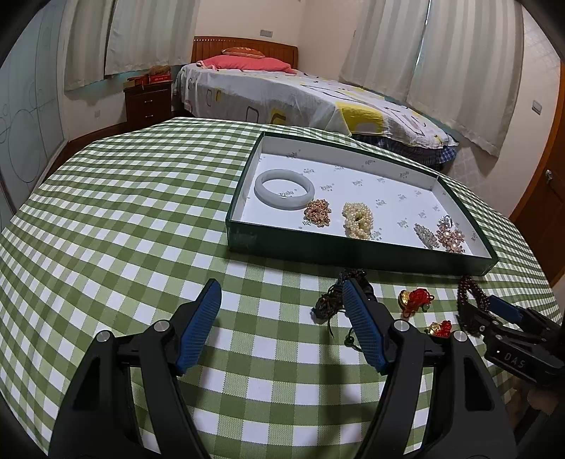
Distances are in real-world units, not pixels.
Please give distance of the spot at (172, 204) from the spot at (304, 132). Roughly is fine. About 331 millimetres.
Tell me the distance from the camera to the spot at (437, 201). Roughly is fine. About 315 millimetres.
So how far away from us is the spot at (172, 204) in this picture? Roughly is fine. About 207 millimetres.
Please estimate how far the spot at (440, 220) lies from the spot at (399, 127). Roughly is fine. About 602 millimetres.
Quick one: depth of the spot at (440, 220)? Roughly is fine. About 263 millimetres.
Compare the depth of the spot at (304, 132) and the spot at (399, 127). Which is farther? The spot at (399, 127).
